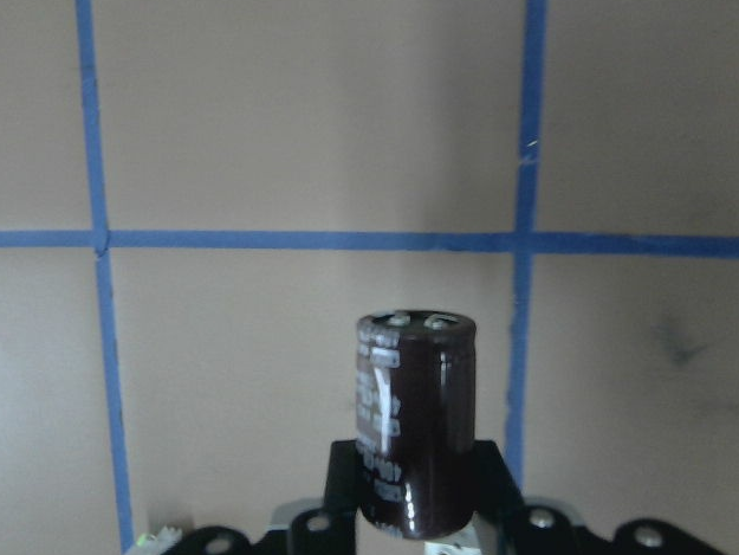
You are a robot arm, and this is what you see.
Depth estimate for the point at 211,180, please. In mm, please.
300 millimeters.
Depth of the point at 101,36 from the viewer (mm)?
298 millimeters.
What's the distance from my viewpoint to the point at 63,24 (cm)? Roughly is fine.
30 centimeters.
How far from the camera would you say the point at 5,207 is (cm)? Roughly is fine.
33 centimeters.
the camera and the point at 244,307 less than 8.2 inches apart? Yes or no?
No.
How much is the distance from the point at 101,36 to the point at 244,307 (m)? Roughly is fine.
0.17 meters.
